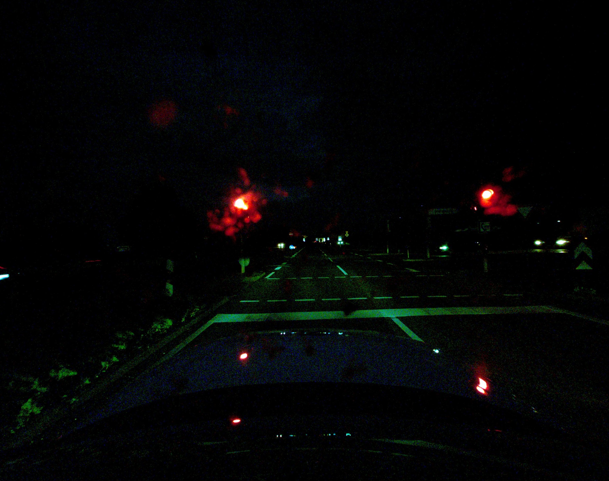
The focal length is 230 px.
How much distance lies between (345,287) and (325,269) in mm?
4825

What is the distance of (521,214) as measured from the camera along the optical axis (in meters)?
10.2

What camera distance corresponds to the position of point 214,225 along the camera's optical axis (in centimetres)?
3596

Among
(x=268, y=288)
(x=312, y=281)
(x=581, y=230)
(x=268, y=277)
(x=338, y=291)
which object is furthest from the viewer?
(x=581, y=230)

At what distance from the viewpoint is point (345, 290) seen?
23.7ft

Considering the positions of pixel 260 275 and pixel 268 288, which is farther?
pixel 260 275

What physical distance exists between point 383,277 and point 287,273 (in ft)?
14.4

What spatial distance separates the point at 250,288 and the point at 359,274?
5182mm

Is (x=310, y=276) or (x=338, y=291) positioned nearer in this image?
(x=338, y=291)

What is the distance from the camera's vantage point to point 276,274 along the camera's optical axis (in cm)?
1094

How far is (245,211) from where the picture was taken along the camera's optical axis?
11088mm

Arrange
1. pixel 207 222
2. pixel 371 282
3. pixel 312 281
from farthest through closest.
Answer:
pixel 207 222
pixel 312 281
pixel 371 282

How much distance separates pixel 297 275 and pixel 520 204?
10.3 meters

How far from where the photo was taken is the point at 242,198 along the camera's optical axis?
1100cm

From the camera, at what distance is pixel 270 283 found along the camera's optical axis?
8.68 m

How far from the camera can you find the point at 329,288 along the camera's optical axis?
7.58 meters

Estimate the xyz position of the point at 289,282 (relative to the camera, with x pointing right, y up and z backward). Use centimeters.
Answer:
(-58, -157, -874)

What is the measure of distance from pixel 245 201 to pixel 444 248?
20010mm

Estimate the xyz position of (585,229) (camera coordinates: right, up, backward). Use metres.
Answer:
(27.64, 1.08, -22.79)

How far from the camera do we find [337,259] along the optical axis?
1931 centimetres

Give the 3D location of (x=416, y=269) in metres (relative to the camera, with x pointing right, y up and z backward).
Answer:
(5.82, -1.49, -12.05)

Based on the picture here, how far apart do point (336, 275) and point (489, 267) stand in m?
8.44

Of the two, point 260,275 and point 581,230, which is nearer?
point 260,275
